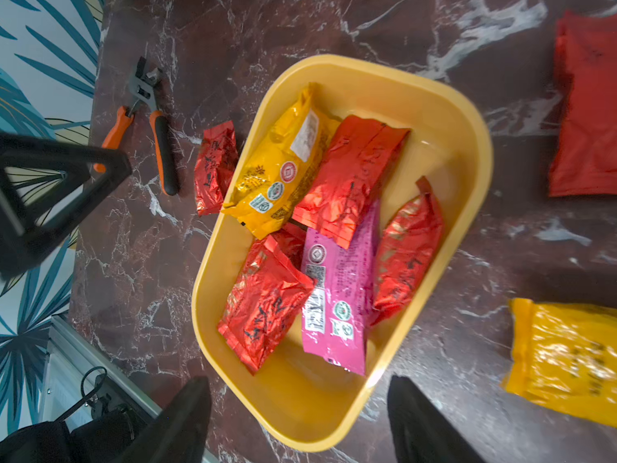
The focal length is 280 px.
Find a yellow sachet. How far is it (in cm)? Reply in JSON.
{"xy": [604, 365], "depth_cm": 14.0}
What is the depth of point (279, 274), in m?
0.21
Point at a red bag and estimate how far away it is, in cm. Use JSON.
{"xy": [218, 156], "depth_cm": 28.3}
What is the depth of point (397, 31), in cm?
22.9
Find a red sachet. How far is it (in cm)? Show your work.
Location: (359, 159)
Edge pixels: (319, 233), (380, 121)
Apparent size = √((380 - 319)² + (233 - 121)²) = 128 px
Real size ≈ 9.7 cm
Depth = focal length × real size / apparent size = 280 × 9.7 / 128 = 21.2 cm
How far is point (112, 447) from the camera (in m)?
0.35
